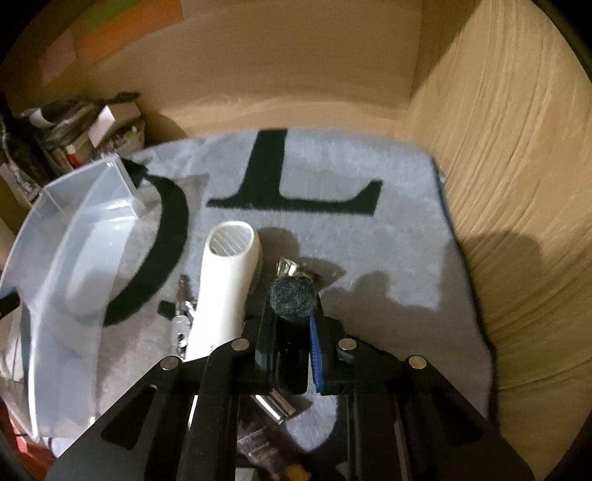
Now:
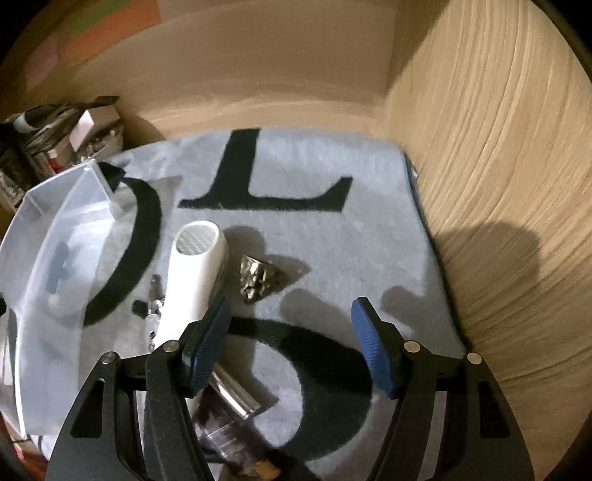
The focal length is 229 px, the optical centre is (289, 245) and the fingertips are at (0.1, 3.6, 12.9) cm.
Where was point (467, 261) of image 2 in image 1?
[494, 266]
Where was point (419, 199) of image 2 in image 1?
[447, 204]
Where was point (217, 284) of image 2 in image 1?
[252, 287]
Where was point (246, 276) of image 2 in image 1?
[284, 278]
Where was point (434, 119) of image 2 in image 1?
[463, 124]
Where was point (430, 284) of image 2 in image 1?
[458, 289]
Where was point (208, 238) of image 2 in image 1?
[243, 239]
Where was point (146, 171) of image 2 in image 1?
[170, 169]
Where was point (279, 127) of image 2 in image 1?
[307, 128]
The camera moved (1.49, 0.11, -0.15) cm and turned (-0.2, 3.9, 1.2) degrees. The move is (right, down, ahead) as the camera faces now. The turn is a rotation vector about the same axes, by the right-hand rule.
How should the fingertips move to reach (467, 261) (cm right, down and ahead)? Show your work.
Same point in image 1: (494, 266)
Lens distortion: too large to triangulate
Depth by eye ≈ 13.4 cm
Right of the camera ≈ 13.4 cm
Down from the camera ≈ 1.2 cm
From the fingertips = (right, down, depth) - fingertips = (13.4, 1.2, 13.4) - (0.1, 3.6, 12.9) = (13.3, -2.4, 0.5) cm
Between the fingers? no
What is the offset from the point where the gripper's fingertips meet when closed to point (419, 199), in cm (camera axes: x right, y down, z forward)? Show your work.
Same point in image 1: (447, 204)
Lens distortion: too large to triangulate
Depth by eye ≈ 20.6 cm
Right of the camera ≈ 13.4 cm
Down from the camera ≈ -4.8 cm
From the fingertips = (right, down, depth) - fingertips = (13.4, -4.8, 20.6) - (0.1, 3.6, 12.9) = (13.3, -8.4, 7.7) cm
Between the fingers? no
